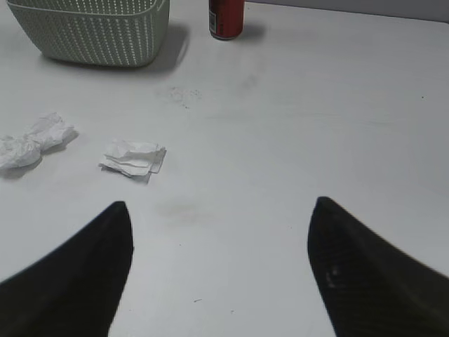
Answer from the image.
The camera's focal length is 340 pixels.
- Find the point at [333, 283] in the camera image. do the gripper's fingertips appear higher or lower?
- In the camera image, the gripper's fingertips appear higher than the point at [333, 283].
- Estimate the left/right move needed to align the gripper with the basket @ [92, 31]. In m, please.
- It comes to 0.133 m left.
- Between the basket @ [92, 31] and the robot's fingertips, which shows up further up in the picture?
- In the picture, the basket @ [92, 31] appears further up.
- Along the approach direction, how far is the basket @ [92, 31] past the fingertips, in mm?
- Approx. 294 mm.
